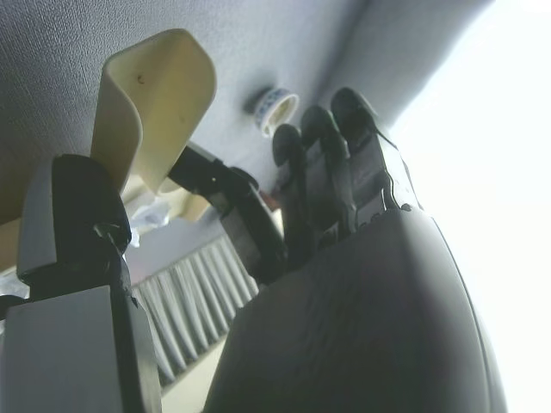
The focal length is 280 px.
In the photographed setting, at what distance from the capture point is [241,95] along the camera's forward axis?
8.19 inches

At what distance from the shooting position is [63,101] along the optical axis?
0.110 metres

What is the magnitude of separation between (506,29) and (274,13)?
17.4 centimetres

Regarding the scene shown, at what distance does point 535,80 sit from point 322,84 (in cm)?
19.1

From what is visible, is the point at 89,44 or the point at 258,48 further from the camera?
the point at 258,48

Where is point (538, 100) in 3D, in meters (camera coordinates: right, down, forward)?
(0.200, -0.098, 0.228)

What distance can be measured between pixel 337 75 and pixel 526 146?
20.1 centimetres

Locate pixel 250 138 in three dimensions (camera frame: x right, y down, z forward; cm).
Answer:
(-4.3, -7.9, 27.7)

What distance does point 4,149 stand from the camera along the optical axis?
0.104 meters

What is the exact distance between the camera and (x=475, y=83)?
9.60 inches

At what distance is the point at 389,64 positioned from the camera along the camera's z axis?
10.67 inches

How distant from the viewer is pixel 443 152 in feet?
1.005

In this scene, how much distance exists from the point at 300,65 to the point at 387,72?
9.2cm

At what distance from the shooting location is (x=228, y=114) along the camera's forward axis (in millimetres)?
214

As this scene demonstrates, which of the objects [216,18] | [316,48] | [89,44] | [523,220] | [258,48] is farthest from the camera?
[523,220]

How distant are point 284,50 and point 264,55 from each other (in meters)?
0.022

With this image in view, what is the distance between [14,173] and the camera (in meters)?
0.114

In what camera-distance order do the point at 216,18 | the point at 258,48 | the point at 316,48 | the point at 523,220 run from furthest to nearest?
1. the point at 523,220
2. the point at 316,48
3. the point at 258,48
4. the point at 216,18

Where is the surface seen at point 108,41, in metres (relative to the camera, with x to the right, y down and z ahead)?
(-0.072, -0.069, 0.107)

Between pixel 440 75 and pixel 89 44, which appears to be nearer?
pixel 89 44

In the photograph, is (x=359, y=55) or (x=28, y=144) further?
(x=359, y=55)

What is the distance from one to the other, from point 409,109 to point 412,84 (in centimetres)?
2.5

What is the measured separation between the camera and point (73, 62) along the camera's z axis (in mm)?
103
